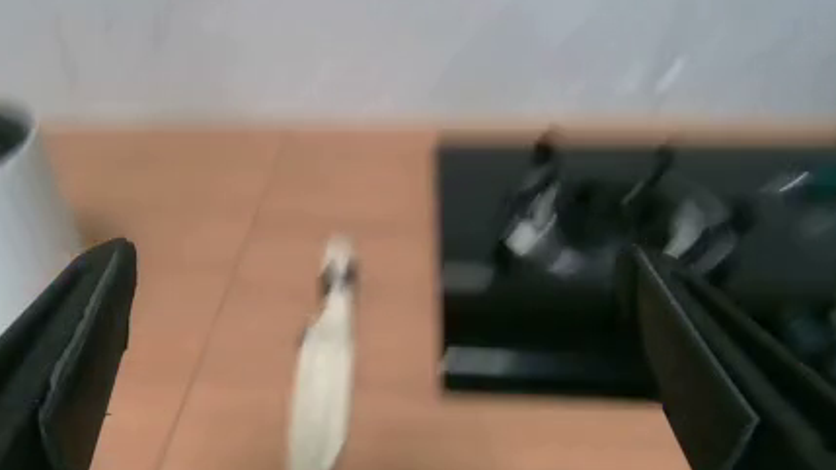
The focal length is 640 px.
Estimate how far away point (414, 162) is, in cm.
76.6
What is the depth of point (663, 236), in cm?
60.8
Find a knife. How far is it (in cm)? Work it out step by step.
Position in the image: (320, 385)
Opposite edges: (296, 364), (352, 370)
Apparent size = sqrt((352 - 296)^2 + (370 - 364)^2) = 56 px
True size: about 4.5 cm
Distance = focal length * true size / apparent size = 640 * 4.5 / 56 = 51.4 cm
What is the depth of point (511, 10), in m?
0.78
